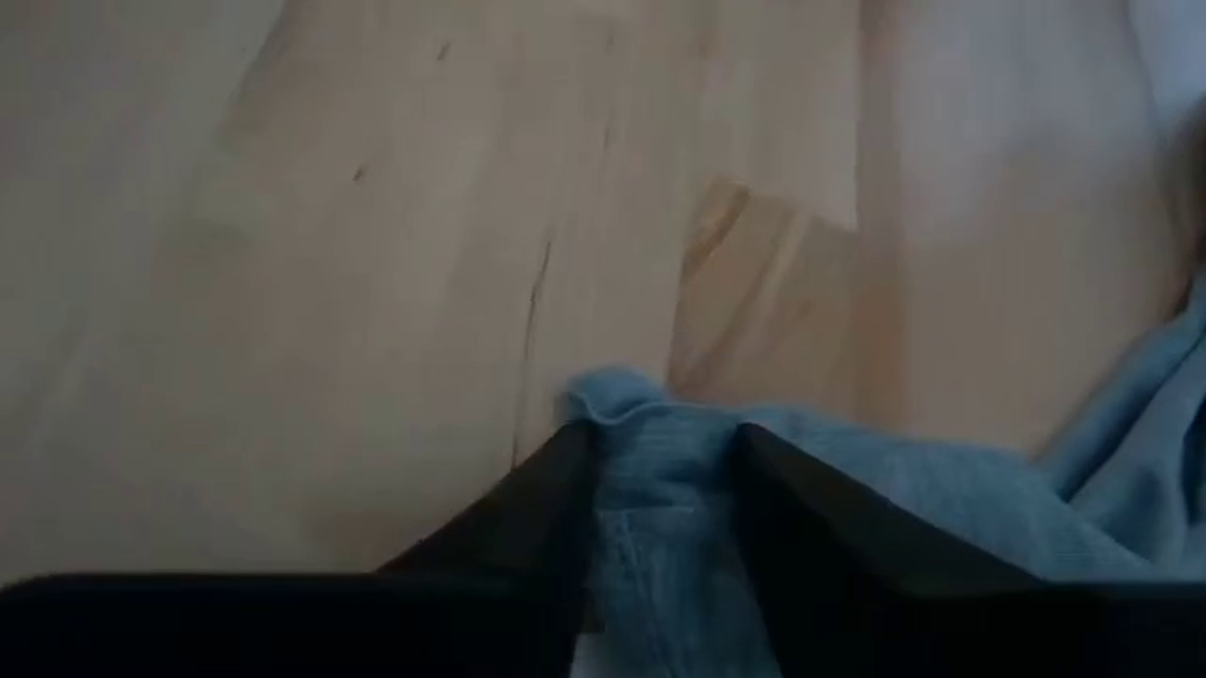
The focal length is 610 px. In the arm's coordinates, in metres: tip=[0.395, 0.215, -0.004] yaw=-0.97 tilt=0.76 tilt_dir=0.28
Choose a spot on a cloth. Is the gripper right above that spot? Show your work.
Cloth: at (1086, 516)
Where the gripper would land: (665, 445)
Error right in the picture ≈ 0.106 m
Error up in the picture ≈ -0.010 m
Picture right, in the arm's axes = (cos(yaw), sin(yaw)) = (cos(-0.97), sin(-0.97)) = (0.565, -0.825)
Picture up, in the arm's axes = (-sin(yaw), cos(yaw)) = (0.825, 0.565)
Move = error right * picture right + error up * picture up = 0.106 * (0.565, -0.825) + (-0.010) * (0.825, 0.565) = (0.052, -0.093) m
New position = tip + move = (0.395, 0.215) + (0.052, -0.093) = (0.447, 0.122) m
Length of the move = sqrt(0.052^2 + (-0.093)^2) = 0.107 m
Lined up (within 0.02 m)? 0.107 >= 0.02, so no
